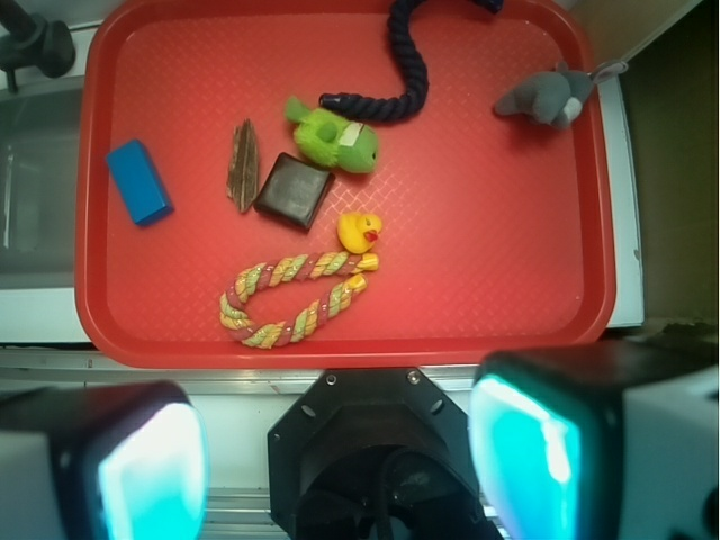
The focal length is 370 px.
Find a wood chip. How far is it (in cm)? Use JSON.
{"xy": [243, 165], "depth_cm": 27.8}
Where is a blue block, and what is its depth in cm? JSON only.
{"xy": [141, 182], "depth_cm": 26.9}
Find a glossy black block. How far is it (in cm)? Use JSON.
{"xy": [295, 191], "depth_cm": 26.4}
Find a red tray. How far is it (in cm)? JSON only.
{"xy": [483, 248], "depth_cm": 28.1}
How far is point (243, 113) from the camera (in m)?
0.287
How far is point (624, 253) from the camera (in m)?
0.288
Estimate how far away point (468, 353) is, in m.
0.260
